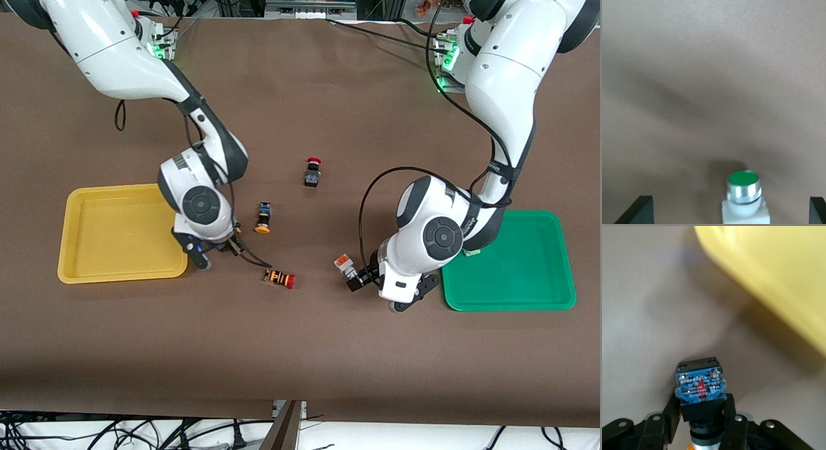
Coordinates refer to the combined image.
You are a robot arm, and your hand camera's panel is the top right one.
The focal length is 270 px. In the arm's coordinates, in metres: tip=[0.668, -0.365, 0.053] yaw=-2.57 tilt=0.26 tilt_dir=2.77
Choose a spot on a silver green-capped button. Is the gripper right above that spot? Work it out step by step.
Silver green-capped button: at (746, 212)
Where the gripper would land: (725, 157)
Error right in the image ~ 0.013 m
Error up in the image ~ -0.036 m
Image right, in the arm's axes = (cos(yaw), sin(yaw)) = (cos(-2.57), sin(-2.57)) = (-0.841, -0.541)
Image up, in the arm's axes = (-sin(yaw), cos(yaw)) = (0.541, -0.841)
Move = error right * image right + error up * image up = 0.013 * (-0.841, -0.541) + (-0.036) * (0.541, -0.841) = (-0.030, 0.023) m
Goal = tip + move = (0.668, -0.365) + (-0.030, 0.023) = (0.638, -0.342) m
Distance to move = sqrt((-0.030)**2 + 0.023**2) = 0.038 m
Lined up (within 0.02 m)? 0.038 >= 0.02, so no
